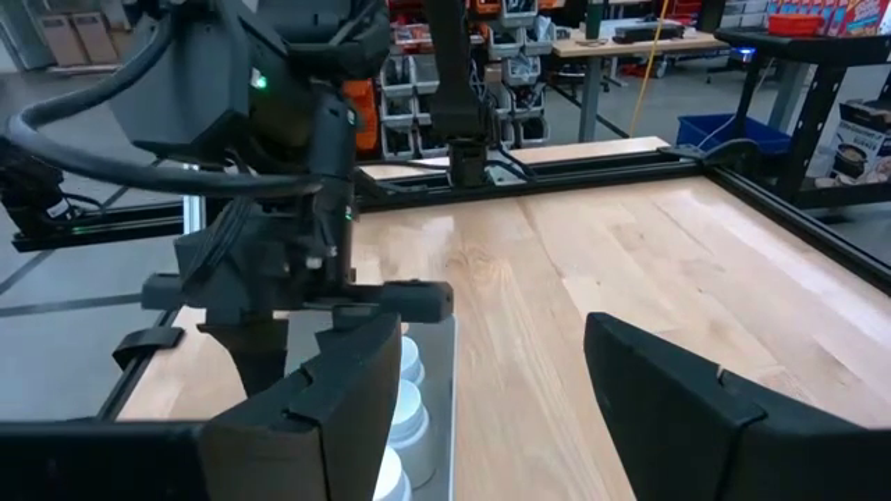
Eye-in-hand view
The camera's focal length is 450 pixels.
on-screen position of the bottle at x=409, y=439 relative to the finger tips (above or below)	Below.
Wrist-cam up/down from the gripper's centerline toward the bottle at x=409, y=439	Down.
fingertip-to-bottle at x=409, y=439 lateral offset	Left: 3 cm.
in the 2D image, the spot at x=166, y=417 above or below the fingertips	Below.
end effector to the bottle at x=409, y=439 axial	12 cm.
